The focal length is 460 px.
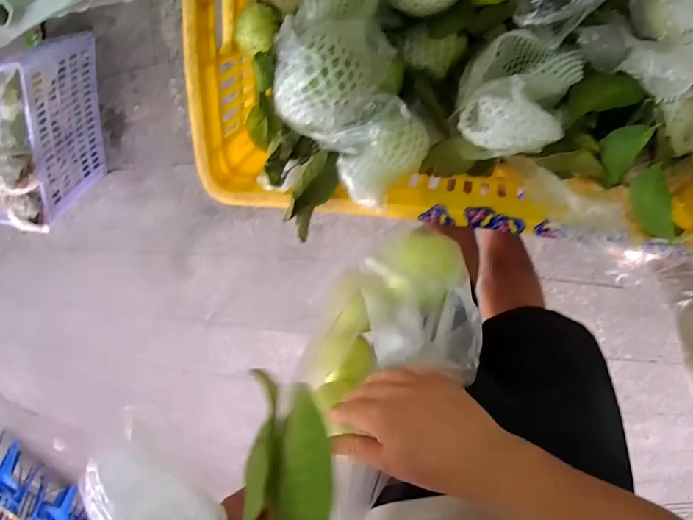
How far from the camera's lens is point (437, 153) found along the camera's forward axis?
476 mm

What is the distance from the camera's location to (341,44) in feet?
1.238

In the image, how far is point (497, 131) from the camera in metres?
0.416

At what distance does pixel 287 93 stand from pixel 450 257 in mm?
219

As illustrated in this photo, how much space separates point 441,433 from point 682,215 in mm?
375

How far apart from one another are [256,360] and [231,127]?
115.6 cm

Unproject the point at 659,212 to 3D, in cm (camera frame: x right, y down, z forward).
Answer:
(29.2, -5.6, 35.9)

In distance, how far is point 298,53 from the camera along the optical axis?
0.359 meters

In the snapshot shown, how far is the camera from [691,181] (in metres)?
0.437

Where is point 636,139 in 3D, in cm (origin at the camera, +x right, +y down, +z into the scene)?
(30.0, -14.4, 40.8)

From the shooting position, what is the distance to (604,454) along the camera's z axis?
43.7cm

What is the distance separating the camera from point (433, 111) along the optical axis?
1.636 ft

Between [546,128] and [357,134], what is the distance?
0.188 meters

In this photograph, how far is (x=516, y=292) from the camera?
731 millimetres

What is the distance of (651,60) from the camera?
0.367 metres

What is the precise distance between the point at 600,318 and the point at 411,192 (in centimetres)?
96.5

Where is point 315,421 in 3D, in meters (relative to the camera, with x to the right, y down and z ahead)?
(-0.016, 0.070, 0.193)
